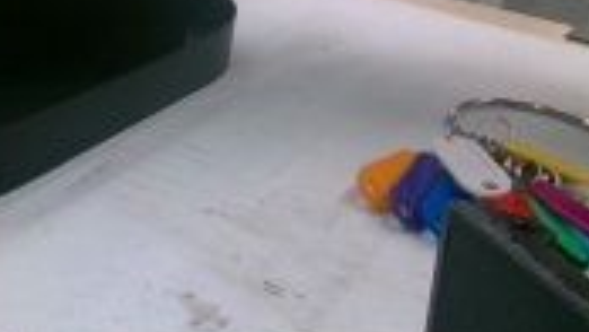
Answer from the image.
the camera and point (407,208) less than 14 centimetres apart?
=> no
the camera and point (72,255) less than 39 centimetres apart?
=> yes
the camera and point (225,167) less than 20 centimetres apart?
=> no
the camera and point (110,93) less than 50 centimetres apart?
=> yes
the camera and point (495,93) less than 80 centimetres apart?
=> yes
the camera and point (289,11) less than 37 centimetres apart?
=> no
